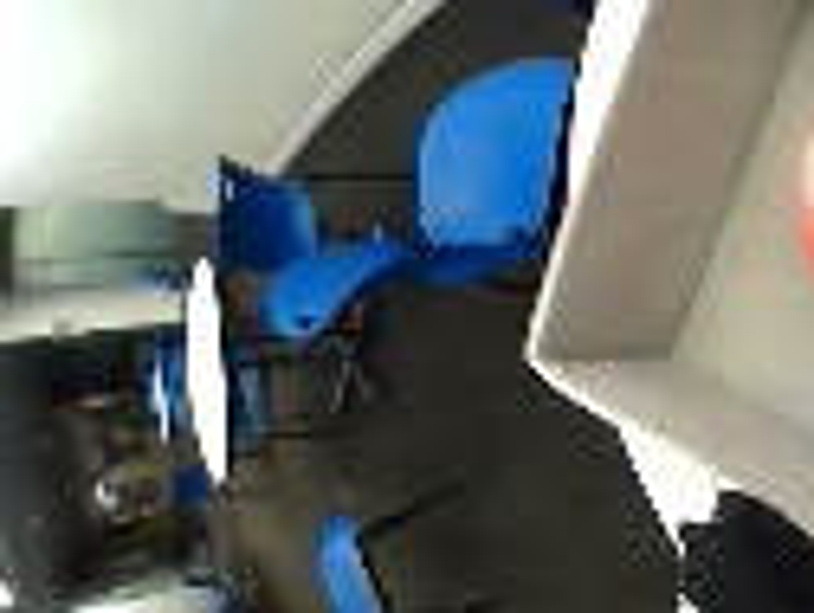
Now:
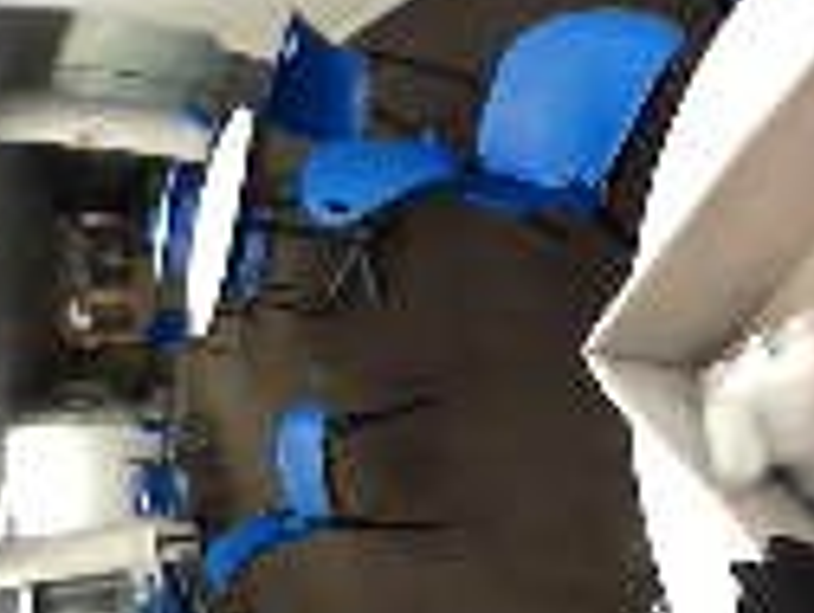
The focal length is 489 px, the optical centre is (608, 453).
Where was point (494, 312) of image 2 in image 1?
[490, 384]
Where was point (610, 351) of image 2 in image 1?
[556, 353]
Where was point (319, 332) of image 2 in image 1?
[335, 450]
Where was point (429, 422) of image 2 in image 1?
[459, 506]
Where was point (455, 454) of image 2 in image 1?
[492, 530]
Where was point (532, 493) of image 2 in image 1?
[576, 545]
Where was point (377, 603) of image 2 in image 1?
out of view
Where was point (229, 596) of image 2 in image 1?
out of view
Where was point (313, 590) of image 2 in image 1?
out of view
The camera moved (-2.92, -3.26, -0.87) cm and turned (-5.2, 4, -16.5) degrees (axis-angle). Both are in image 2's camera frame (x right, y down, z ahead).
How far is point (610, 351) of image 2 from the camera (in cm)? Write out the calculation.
In image 1: (556, 353)
Lens distortion: small
With the camera's turn undone = (556, 353) rotated by (5.2, -4, 16.5) degrees = (558, 289)
Disparity in y = 289 - 351 = -62 px
Pixels from centre = 289 - 453 = -164 px
Depth = (focal length * move down - pixels from centre * move ahead) / disparity = (489 * (-3.26) - (-164) * (-0.87)) / (-62) = (-1594.14 - 142.68) / (-62) = -1736.82 / (-62) = 28.0 cm
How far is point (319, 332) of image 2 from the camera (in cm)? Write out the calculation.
In image 1: (335, 450)
Lens distortion: too large to triangulate
Depth ~ 263.6 cm
